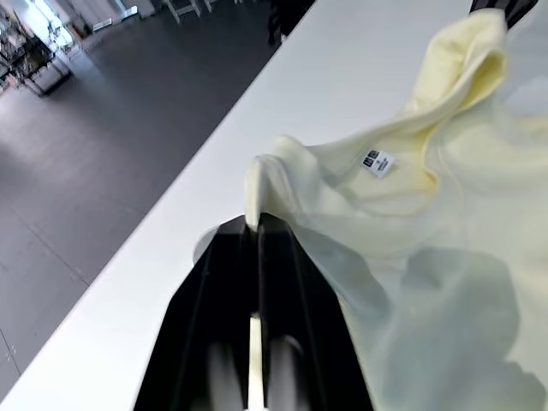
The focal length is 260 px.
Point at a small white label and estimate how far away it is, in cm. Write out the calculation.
Position in the image: (378, 161)
Edge pixels: (366, 154), (388, 169)
Span in pixels = sqrt((388 - 366)^2 + (169 - 154)^2) = 27 px
True span: about 2.1 cm
Distance = focal length * true span / span in pixels = 260 * 2.1 / 27 = 20.2 cm
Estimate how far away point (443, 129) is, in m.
0.211
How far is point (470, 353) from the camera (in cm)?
14.8
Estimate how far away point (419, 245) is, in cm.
17.5
